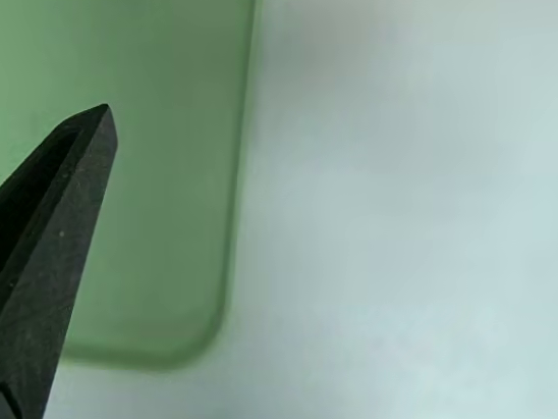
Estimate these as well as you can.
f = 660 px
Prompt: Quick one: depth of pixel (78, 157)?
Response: 10.2 centimetres

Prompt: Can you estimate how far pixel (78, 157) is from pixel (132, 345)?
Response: 24.7 centimetres

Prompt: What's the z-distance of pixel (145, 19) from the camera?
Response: 32.7 centimetres

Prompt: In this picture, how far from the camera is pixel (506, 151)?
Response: 31.9 centimetres

